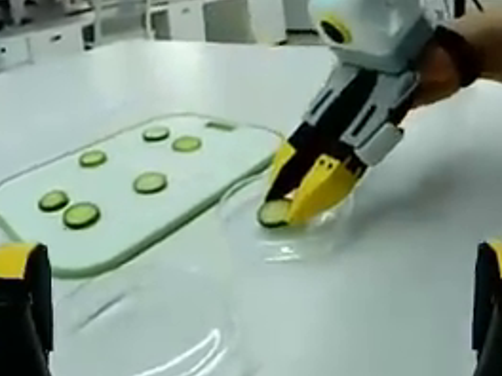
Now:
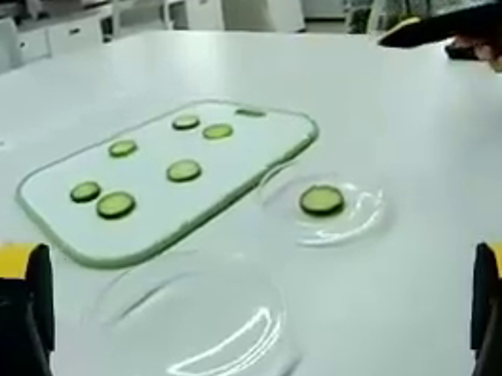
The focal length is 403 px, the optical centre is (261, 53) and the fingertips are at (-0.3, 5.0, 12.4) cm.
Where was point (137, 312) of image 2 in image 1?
[95, 323]
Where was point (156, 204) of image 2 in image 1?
[122, 215]
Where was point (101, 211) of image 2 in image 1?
[67, 221]
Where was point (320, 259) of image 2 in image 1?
[279, 274]
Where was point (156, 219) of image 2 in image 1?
[121, 230]
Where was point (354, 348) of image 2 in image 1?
[308, 364]
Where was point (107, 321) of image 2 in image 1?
[68, 330]
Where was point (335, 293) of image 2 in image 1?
[292, 309]
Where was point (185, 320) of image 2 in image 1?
[142, 332]
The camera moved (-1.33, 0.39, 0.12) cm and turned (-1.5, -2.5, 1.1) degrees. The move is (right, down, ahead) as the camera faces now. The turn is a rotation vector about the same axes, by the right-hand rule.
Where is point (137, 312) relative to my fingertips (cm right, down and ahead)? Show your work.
In image 1: (95, 323)
Lens distortion: too large to triangulate
Depth ≈ 19.3 cm
Right of the camera ≈ -7.2 cm
Down from the camera ≈ 15.2 cm
From the fingertips = (right, down, depth) - fingertips = (-7.2, 15.2, 19.3) - (-0.3, 5.0, 12.4) = (-6.9, 10.2, 6.9) cm
Would the fingertips close on that exact spot? no
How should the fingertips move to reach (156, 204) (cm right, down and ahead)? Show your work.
In image 1: (122, 215)
Lens distortion: too large to triangulate
Depth ≈ 30.4 cm
Right of the camera ≈ -8.5 cm
Down from the camera ≈ 12.3 cm
From the fingertips = (right, down, depth) - fingertips = (-8.5, 12.3, 30.4) - (-0.3, 5.0, 12.4) = (-8.2, 7.3, 18.0) cm
Would the fingertips close on that exact spot? no
